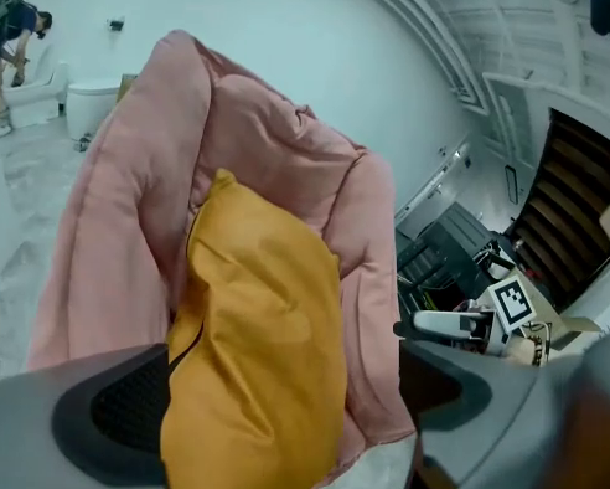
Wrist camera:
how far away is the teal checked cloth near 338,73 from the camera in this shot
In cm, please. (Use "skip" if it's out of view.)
skip

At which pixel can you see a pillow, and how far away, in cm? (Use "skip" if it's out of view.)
253,361, 18.2 cm

